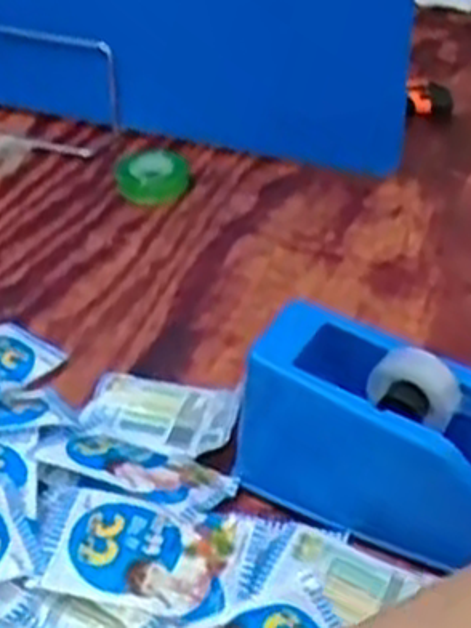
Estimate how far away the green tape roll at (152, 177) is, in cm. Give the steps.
Edge pixels: (114, 177), (191, 177)
Actual span ~ 6.2 cm
Apparent span = 191 - 114 = 77 px
Focal length ~ 1150 px
Depth = focal length * actual span / apparent span = 1150 * 6.2 / 77 = 92.6 cm
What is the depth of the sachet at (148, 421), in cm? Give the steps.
Edge pixels: (82, 409), (232, 431)
Actual span ~ 9.0 cm
Apparent span = sqrt((232 - 82)**2 + (431 - 409)**2) = 152 px
Depth = focal length * actual span / apparent span = 1150 * 9.0 / 152 = 68.1 cm
